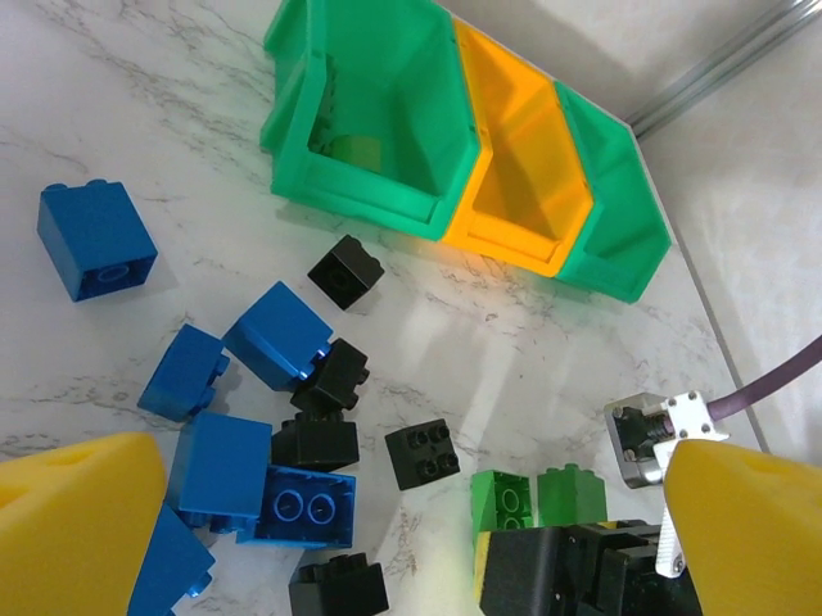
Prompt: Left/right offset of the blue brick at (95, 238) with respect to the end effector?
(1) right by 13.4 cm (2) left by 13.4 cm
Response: 2

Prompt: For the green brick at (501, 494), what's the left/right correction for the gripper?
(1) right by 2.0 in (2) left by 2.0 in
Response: 1

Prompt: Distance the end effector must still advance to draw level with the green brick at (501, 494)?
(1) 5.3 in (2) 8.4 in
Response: 1

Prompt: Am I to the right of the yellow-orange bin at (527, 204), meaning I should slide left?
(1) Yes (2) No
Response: 2

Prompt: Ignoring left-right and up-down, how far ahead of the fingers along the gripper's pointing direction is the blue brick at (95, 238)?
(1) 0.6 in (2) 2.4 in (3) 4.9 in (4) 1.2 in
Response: 3

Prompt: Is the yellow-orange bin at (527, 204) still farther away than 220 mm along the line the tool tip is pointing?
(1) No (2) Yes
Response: 2

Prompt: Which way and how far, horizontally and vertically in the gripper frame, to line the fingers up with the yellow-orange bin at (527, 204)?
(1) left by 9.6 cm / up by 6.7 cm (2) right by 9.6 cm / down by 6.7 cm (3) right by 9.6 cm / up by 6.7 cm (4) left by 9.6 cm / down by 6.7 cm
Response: 2

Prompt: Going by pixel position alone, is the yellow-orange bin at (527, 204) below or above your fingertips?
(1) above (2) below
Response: 1

